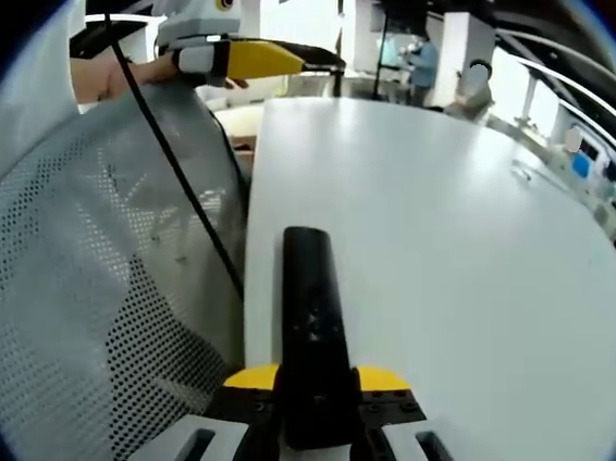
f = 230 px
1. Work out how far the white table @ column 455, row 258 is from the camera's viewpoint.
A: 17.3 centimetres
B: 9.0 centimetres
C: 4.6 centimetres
A
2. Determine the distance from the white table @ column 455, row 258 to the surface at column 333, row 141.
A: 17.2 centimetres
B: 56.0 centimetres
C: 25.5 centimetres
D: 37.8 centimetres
C
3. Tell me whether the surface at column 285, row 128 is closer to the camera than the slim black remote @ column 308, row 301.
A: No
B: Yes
A
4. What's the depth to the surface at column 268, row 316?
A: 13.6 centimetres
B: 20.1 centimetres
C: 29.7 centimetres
A
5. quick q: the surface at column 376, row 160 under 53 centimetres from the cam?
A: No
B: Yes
B
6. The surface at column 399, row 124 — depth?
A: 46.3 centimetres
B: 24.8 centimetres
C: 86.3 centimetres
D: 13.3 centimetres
A
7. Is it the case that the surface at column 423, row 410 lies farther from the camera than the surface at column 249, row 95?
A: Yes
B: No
B
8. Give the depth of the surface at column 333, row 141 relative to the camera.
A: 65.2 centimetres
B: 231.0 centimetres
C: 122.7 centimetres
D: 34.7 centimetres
D
